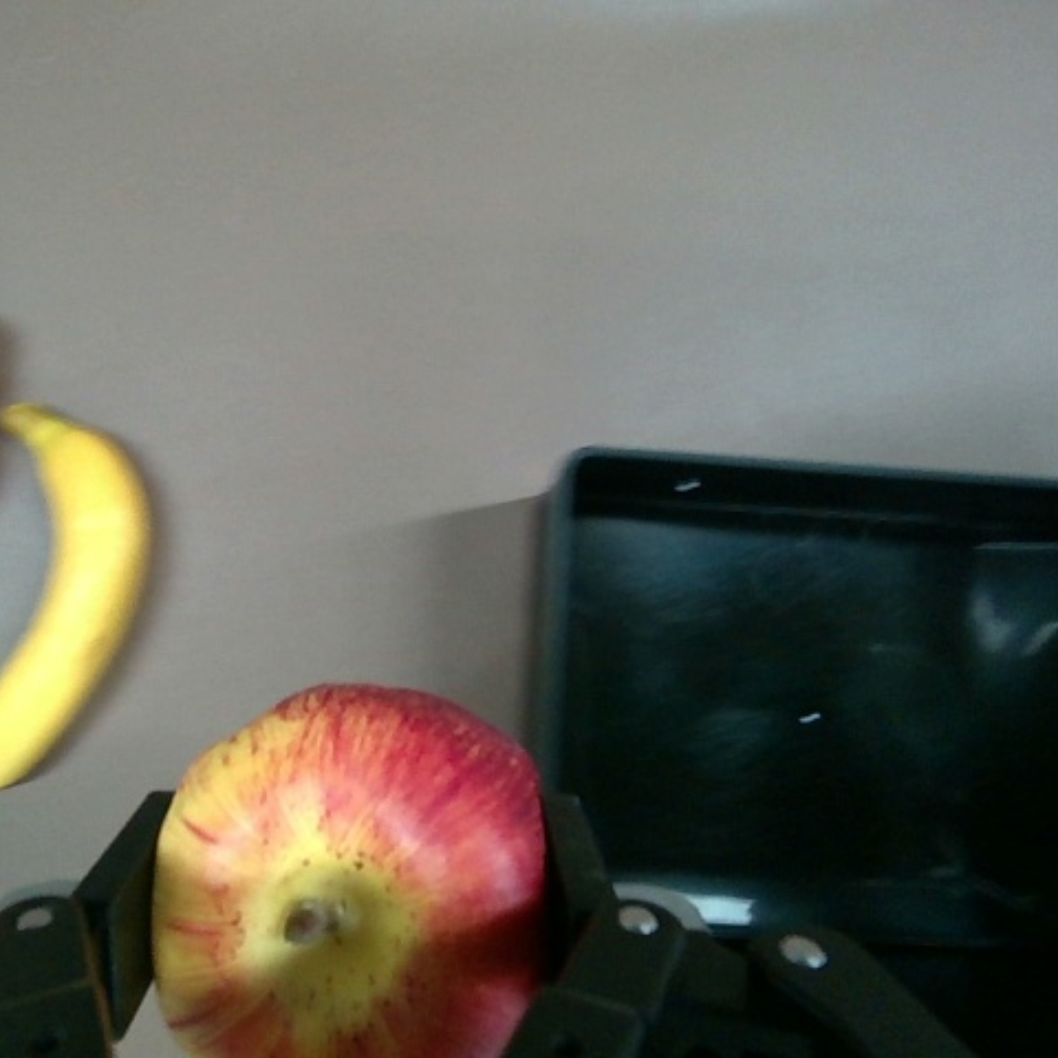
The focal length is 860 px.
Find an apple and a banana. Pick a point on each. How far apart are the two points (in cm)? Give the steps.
Apple: pixel (351, 873), depth: about 12.2 cm
Banana: pixel (58, 602), depth: about 39.2 cm
Difference across the image: about 15.6 cm
Depth difference = 39.2 - 12.2 = 27.0 cm
Distance = sqrt(difference across the image^2 + depth difference^2) = sqrt(15.6^2 + 27.0^2) = 31.2 cm
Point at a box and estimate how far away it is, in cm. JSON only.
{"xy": [827, 686], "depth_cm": 43.9}
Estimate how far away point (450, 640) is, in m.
0.435
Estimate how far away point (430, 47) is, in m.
0.444
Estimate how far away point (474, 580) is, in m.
0.437
